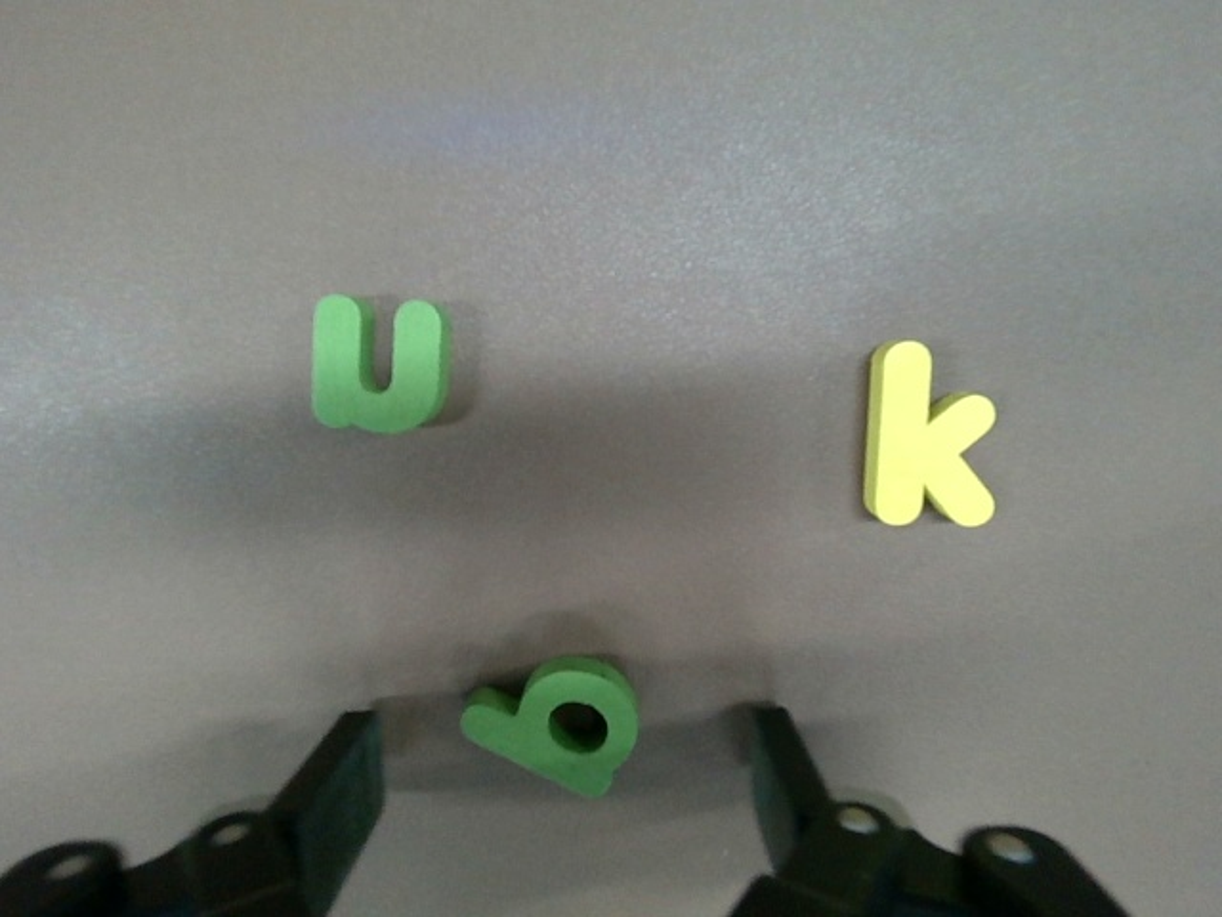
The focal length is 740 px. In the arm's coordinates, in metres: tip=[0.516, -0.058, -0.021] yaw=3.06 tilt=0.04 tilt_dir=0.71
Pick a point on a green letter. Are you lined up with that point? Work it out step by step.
Green letter: pixel (554, 723)
Spot straight below the gripper: (566, 730)
Error right in the picture ≈ -0.001 m
Error up in the picture ≈ 0.011 m
Picture right, in the arm's axes = (cos(yaw), sin(yaw)) = (cos(3.06), sin(3.06)) = (-0.997, 0.082)
Picture up, in the arm's axes = (-sin(yaw), cos(yaw)) = (-0.082, -0.997)
Move = error right × picture right + error up × picture up = -0.001 × (-0.997, 0.082) + 0.011 × (-0.082, -0.997) = (0.000, -0.011) m
New position = tip + move = (0.516, -0.058) + (0.000, -0.011) = (0.516, -0.069) m
Distance to move = √(0.000² + (-0.011)²) = 0.011 m
Lined up (within 0.02 m)? 0.011 < 0.02, so yes
